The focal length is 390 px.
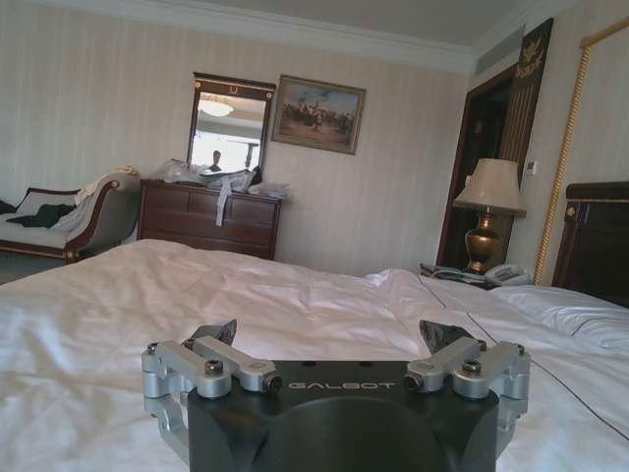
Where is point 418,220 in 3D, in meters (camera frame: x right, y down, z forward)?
(1.061, -0.175, 3.769)

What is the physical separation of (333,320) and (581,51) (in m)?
2.204

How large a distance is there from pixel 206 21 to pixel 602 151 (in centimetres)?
328.3

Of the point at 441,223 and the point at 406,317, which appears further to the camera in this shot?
the point at 441,223

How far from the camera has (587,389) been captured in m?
0.648

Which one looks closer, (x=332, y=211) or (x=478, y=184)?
(x=478, y=184)

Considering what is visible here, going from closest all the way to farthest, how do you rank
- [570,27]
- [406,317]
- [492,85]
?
[406,317] → [570,27] → [492,85]

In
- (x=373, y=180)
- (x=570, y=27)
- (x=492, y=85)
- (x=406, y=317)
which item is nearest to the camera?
(x=406, y=317)

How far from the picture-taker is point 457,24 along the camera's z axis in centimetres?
316.8

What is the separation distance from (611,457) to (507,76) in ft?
10.068

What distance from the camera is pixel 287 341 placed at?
0.846 m

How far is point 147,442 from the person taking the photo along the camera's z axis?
0.464m

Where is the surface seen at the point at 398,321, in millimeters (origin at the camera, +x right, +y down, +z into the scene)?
(261, 243, 1132)

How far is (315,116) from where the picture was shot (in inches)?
142.22

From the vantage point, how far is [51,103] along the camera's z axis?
351.5 centimetres

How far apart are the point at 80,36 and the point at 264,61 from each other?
5.536ft

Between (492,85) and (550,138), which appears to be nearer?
(550,138)

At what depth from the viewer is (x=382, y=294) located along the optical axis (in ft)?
4.919

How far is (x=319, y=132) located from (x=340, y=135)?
7.79 inches

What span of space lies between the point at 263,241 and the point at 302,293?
6.504 feet

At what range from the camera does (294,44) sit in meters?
3.544

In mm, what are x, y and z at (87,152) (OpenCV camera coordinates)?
(-2084, -805, 3580)

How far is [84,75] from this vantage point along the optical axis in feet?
11.485
